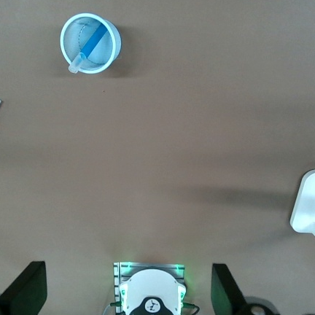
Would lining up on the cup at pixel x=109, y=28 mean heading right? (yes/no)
no
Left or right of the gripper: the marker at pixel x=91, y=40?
Confirmed: left.
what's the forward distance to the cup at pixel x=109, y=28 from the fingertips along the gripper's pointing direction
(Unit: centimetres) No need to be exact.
31 cm more.
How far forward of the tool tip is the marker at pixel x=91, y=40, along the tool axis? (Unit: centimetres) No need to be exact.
That'd be 35 cm.
